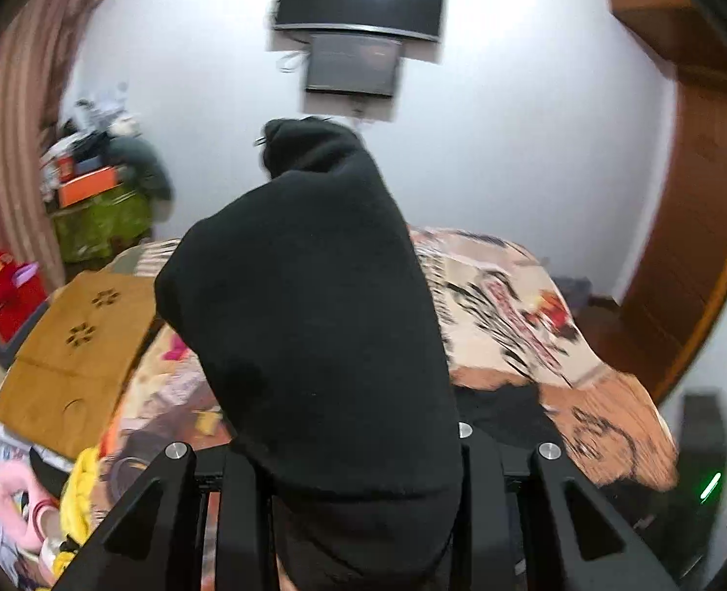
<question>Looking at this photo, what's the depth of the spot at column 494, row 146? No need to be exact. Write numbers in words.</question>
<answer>one hundred nineteen centimetres</answer>
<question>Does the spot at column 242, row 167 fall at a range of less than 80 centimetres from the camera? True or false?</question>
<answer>false</answer>
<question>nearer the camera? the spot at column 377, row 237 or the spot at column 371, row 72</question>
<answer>the spot at column 377, row 237</answer>
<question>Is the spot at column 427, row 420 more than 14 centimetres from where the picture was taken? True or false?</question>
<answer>false</answer>
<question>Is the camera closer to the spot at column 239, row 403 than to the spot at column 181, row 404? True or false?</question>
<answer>true</answer>
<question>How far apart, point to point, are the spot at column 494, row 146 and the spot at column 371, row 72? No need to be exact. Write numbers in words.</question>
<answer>sixty-five centimetres</answer>
